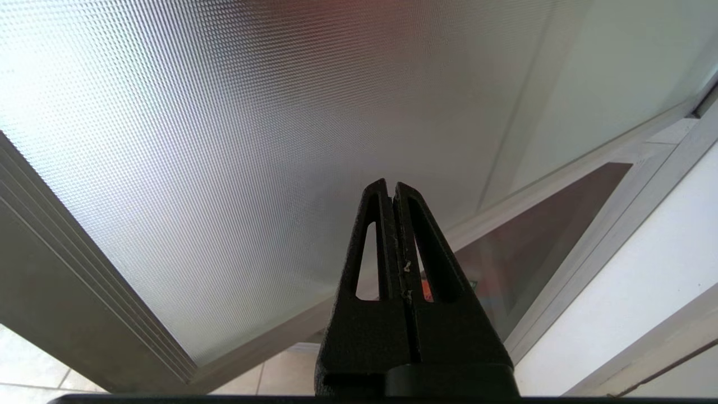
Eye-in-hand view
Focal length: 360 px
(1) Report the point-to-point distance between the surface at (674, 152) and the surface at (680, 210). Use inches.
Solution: About 3.4 inches
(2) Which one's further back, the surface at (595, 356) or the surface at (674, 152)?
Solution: The surface at (595, 356)
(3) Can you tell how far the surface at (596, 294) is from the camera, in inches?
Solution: About 25.5 inches
